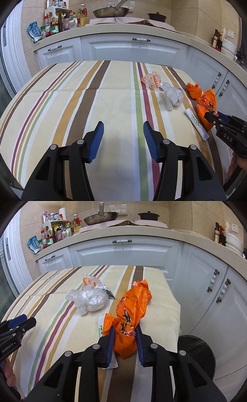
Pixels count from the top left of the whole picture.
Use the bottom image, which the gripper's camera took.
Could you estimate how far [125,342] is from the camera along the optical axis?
10.3 centimetres

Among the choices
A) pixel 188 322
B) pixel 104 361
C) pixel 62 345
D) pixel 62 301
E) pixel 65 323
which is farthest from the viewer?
pixel 188 322

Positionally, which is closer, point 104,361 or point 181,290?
point 104,361

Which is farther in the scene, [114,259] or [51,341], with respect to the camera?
[114,259]

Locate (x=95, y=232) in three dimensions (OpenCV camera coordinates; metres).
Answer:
(-0.178, -0.444, 0.435)

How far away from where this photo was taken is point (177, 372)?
0.177 feet

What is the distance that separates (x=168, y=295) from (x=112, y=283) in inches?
5.96

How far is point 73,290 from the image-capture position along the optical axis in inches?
6.36

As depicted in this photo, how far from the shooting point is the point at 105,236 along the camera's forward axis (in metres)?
0.463

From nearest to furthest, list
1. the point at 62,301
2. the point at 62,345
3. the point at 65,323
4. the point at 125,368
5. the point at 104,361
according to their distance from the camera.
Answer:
the point at 104,361
the point at 125,368
the point at 62,345
the point at 65,323
the point at 62,301

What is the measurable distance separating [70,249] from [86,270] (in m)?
0.373

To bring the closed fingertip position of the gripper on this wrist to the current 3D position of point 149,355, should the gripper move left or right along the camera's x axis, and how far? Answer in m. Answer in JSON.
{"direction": "right", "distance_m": 0.020}

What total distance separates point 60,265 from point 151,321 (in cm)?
77.5

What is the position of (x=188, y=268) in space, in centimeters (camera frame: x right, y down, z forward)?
(40.8, -23.5, 46.8)

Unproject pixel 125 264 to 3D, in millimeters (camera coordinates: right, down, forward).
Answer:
(8, -278, 603)

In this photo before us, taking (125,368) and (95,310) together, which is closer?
(125,368)

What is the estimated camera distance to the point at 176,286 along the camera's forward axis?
0.681 meters

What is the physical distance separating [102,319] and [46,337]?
0.135 metres

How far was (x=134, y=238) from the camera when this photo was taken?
0.477m

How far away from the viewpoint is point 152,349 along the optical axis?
7.4 cm

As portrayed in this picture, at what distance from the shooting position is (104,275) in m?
0.303

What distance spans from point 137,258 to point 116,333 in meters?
0.582

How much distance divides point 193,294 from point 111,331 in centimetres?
55.9

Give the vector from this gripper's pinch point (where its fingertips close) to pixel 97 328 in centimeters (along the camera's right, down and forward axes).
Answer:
(-4.9, 0.4, 3.0)

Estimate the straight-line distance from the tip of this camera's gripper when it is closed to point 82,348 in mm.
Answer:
78

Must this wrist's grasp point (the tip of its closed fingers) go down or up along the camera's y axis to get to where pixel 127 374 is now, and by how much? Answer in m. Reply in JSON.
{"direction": "down", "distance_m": 0.057}

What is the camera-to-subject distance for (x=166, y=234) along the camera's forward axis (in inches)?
16.60
